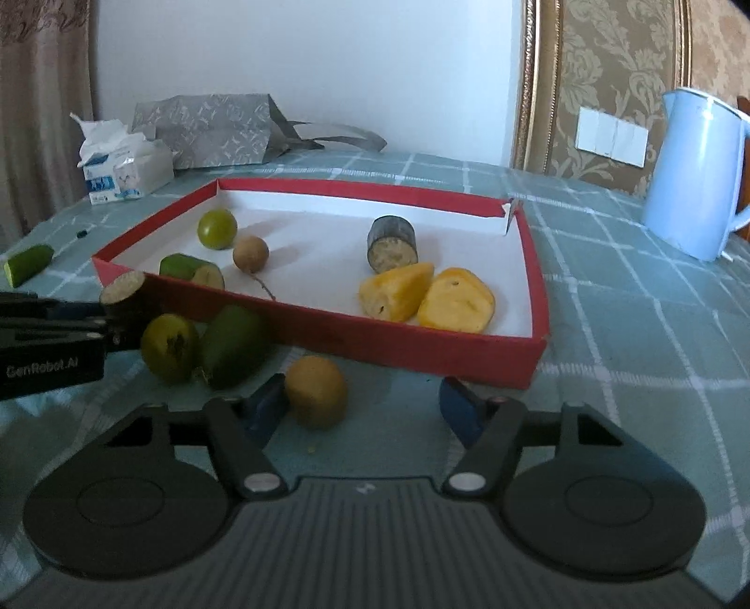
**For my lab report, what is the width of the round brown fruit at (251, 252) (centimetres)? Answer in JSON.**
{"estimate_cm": 2.7}

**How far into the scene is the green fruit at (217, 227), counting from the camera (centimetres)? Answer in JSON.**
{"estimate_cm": 26.8}

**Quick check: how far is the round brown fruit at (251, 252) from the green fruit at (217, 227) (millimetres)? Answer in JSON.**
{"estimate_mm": 53}

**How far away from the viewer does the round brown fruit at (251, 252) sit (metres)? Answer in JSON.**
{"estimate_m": 0.243}

